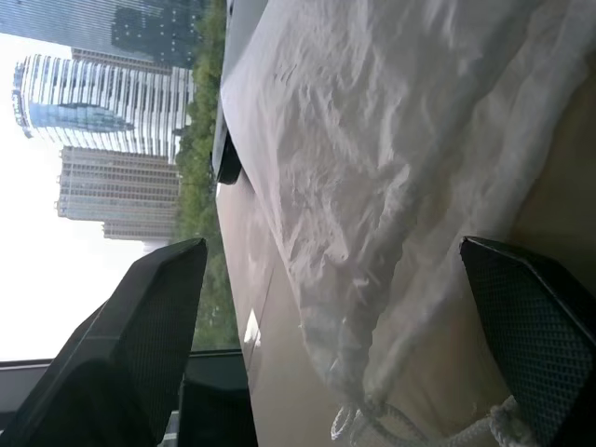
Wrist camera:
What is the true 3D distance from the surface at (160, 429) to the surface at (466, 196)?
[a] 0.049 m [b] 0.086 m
[b]
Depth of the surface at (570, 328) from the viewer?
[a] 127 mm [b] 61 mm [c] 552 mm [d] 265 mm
[b]
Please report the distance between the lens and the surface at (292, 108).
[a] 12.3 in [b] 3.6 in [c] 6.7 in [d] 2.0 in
[c]
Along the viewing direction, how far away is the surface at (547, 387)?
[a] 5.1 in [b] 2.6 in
[b]
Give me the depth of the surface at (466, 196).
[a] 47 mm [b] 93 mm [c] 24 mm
[b]
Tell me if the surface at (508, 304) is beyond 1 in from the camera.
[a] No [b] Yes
[b]
